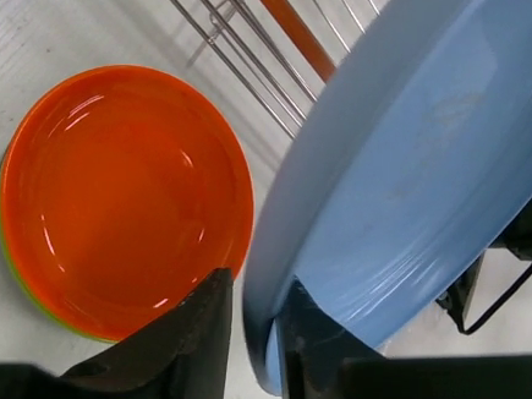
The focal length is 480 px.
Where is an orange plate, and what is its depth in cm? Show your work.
Pixel: (125, 184)
Opposite edges: (8, 257), (231, 131)
Size in pixels = √((231 − 8)² + (257 − 131)²) = 256 px
True size ≈ 14.7 cm
Distance from the camera = focal length × true size / size in pixels = 480 × 14.7 / 256 = 27.6 cm
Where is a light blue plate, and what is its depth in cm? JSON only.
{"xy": [476, 80], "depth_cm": 17.4}
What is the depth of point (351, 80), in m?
0.096
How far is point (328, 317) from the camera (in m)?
0.101
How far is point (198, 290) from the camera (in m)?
0.122
